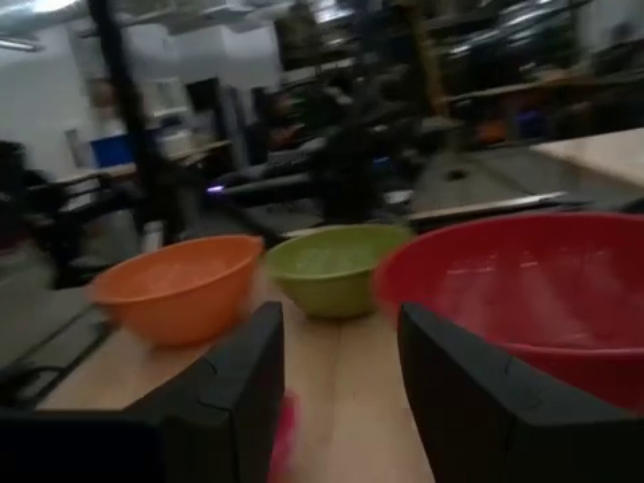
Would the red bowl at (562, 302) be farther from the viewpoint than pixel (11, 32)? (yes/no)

No

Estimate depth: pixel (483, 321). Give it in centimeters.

About 42.3 cm

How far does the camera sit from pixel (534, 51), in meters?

About 3.868 m

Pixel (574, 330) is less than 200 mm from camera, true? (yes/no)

No

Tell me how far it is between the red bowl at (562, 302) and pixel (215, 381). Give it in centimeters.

About 41.6 cm

